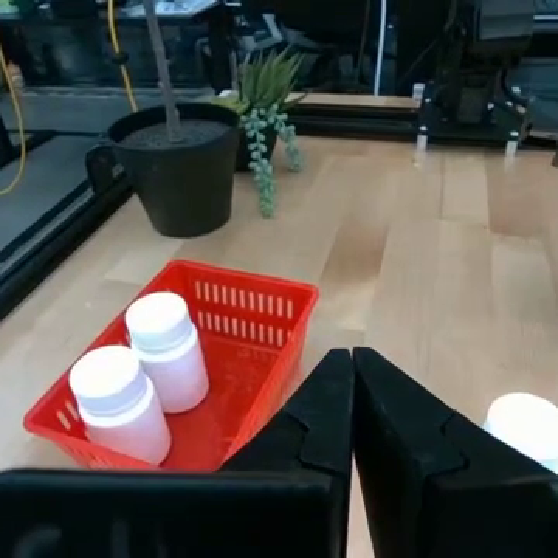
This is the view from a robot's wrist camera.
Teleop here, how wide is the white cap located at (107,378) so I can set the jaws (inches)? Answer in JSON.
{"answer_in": 1.3}

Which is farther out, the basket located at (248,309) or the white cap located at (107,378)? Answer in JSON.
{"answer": "basket"}

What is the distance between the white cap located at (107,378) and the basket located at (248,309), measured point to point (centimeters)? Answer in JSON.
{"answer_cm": 12.0}

